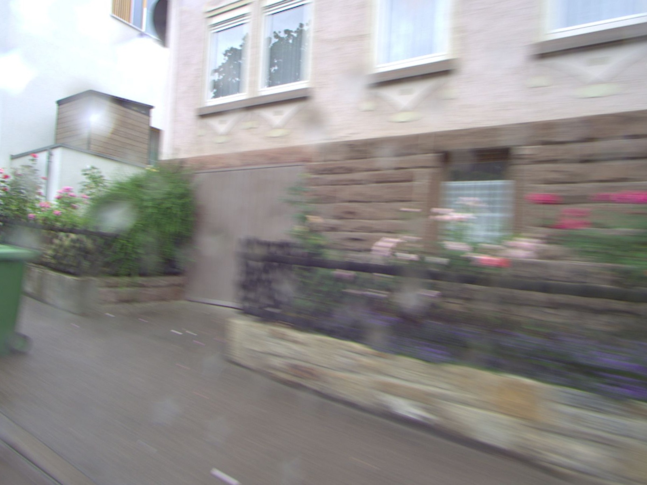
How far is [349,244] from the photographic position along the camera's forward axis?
5.67 m

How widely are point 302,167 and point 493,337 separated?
12.5 ft

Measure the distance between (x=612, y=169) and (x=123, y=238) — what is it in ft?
21.1

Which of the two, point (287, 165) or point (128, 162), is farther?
point (128, 162)

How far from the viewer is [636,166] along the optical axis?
14.0 ft

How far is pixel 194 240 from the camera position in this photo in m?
7.08

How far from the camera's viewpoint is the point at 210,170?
273 inches

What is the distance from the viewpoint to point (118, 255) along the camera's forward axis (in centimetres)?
622

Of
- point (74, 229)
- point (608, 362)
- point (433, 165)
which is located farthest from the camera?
point (74, 229)

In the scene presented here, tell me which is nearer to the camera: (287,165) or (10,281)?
(10,281)

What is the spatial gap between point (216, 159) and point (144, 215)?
155 cm

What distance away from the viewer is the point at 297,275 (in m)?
3.85

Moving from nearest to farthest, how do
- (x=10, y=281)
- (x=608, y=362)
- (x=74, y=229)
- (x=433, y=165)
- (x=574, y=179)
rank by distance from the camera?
(x=608, y=362), (x=10, y=281), (x=574, y=179), (x=433, y=165), (x=74, y=229)

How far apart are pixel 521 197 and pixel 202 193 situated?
5063 mm

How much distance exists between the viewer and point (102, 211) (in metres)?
6.50

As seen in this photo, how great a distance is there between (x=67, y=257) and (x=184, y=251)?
186 centimetres

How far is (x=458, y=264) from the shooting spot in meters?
3.82

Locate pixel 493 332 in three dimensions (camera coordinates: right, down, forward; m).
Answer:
(1.47, 0.75, 3.50)

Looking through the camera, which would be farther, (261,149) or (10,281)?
(261,149)

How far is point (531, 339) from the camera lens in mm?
2980

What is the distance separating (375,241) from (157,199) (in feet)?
12.2

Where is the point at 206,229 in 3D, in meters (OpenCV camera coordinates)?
(-2.08, -0.23, 6.96)

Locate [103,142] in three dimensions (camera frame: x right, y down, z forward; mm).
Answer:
(-6689, -2941, 11895)
